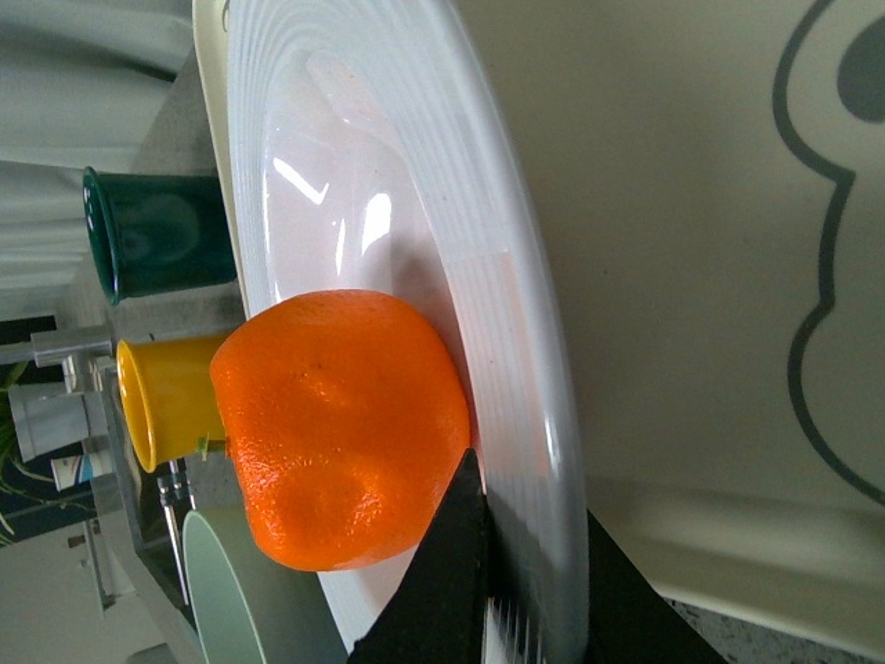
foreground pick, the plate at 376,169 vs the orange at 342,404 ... the orange
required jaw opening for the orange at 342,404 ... 2.1 in
